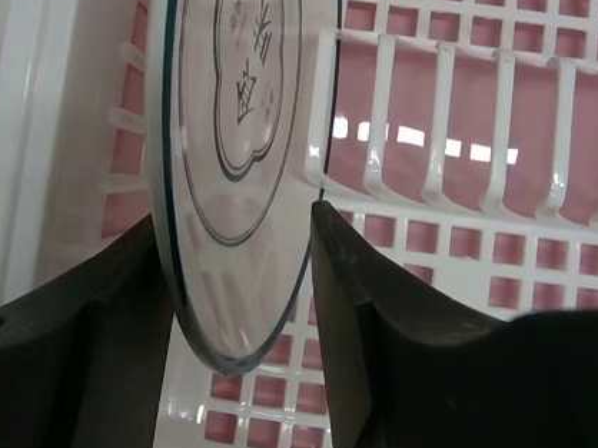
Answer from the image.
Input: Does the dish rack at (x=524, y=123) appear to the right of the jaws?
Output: Yes
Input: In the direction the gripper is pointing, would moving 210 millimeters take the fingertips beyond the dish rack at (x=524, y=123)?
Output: Yes
